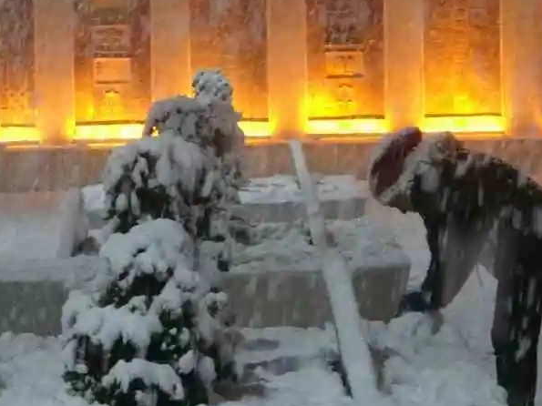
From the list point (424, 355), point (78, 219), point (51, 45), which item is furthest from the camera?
point (51, 45)

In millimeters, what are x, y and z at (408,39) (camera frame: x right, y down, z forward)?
(1987, -2358, 26328)

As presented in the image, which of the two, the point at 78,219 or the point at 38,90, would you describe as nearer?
the point at 78,219

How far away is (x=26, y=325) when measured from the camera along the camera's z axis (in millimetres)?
10204

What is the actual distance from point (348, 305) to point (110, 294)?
1128mm

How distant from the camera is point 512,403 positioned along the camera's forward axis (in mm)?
7948

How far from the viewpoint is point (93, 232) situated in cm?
1338

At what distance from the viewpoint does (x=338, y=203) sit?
619 inches

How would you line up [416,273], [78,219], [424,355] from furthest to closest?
[416,273] → [78,219] → [424,355]

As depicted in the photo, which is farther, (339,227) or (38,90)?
(38,90)

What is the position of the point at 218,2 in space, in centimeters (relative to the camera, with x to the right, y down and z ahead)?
(-76, -290, 2638)

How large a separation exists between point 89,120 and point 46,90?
758mm

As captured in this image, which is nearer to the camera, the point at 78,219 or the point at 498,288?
the point at 498,288

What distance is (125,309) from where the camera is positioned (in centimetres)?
633

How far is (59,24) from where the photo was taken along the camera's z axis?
1033 inches

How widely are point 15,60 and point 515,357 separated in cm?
1924

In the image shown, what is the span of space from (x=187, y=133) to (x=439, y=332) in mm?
3557

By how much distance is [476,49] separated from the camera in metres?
26.6

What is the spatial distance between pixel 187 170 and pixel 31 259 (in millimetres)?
4130

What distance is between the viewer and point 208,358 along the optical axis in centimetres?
640

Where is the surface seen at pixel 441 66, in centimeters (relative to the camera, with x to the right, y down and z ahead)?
(249, -199, 2659)

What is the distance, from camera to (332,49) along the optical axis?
86.9 feet

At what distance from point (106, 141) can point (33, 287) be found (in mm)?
16159
